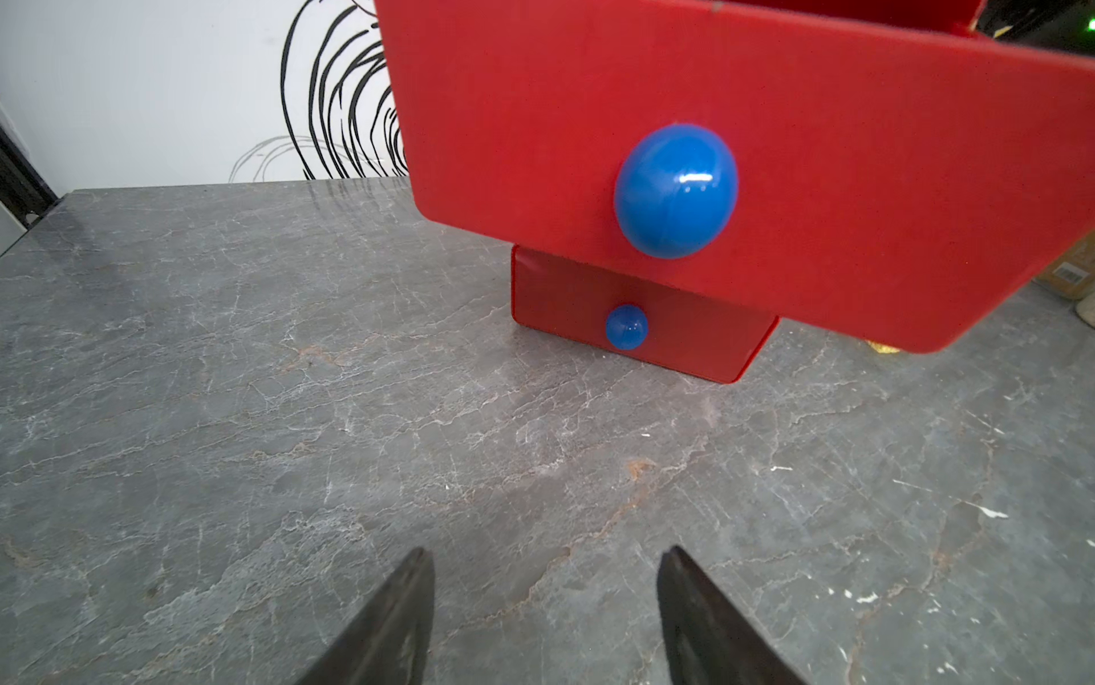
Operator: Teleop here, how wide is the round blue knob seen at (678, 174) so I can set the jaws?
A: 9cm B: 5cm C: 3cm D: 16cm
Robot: C: 3cm
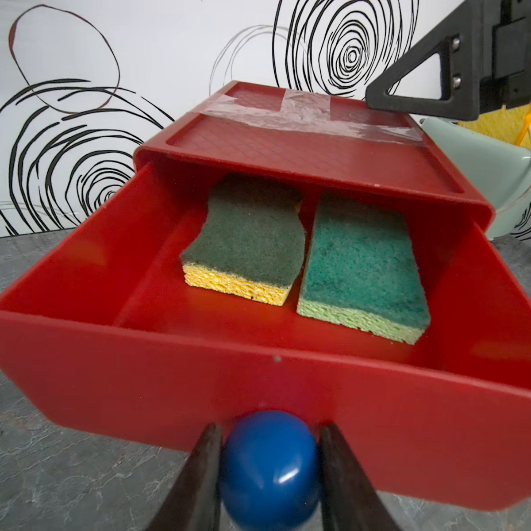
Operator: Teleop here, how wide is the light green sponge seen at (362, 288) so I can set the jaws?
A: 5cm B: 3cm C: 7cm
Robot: C: 7cm
